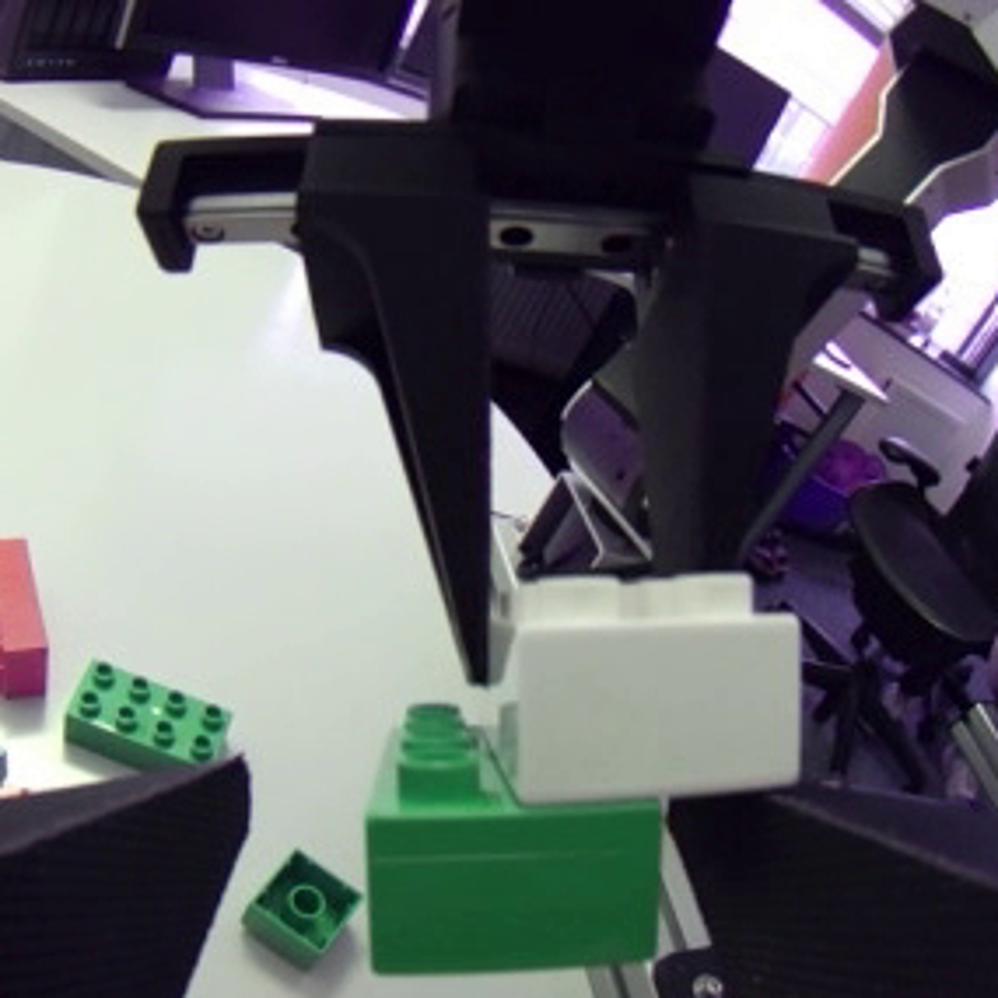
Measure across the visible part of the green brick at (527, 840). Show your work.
Physical size ~ 3.1 cm
Edge pixels: (365, 840), (660, 840)
Apparent size = 660 - 365 = 295 px
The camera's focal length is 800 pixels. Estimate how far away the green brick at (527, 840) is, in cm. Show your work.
Distance from the camera = focal length * physical size / apparent size = 800 * 3.1 / 295 = 8.4 cm
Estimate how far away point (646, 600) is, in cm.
9.2
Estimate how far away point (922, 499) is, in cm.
177.3
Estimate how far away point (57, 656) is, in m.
0.31
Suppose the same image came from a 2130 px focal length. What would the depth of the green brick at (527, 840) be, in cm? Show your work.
Distance from the camera = focal length * physical size / apparent size = 2130 * 3.1 / 295 = 22.4 cm
